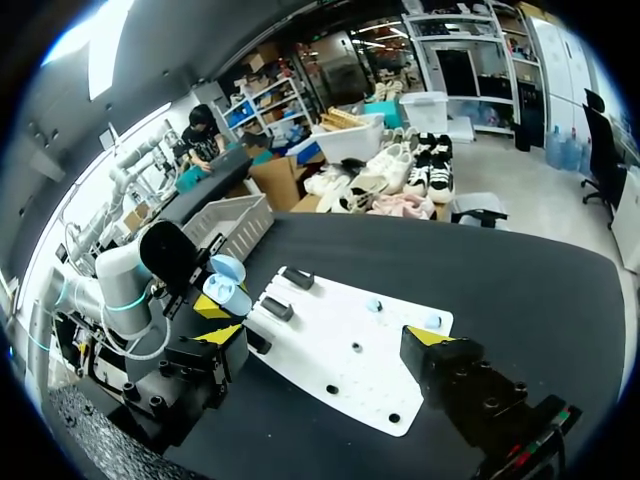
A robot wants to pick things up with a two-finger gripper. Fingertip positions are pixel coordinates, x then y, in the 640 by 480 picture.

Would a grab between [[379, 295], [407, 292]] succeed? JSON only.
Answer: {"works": false, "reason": "misses"}

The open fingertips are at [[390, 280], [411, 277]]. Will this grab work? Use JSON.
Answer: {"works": false, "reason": "misses"}

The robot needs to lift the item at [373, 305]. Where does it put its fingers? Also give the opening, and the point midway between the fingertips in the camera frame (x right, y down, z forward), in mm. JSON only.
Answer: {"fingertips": [[361, 316], [390, 304]], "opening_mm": 40, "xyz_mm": [66, 75, 256]}

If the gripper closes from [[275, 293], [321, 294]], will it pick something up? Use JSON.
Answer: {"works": false, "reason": "slips"}

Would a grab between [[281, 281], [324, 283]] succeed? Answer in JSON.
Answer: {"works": true}

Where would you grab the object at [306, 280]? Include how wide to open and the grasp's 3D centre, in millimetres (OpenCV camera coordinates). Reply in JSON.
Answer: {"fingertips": [[294, 292], [308, 272]], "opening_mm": 42, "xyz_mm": [-37, 50, 337]}

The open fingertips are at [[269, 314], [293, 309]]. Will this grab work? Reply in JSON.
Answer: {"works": false, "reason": "too_narrow"}

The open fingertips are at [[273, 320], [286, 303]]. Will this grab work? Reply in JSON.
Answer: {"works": true}

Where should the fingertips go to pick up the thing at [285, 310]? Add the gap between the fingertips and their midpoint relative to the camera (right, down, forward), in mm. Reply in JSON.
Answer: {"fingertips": [[274, 323], [288, 301]], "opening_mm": 43, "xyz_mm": [-66, 94, 309]}

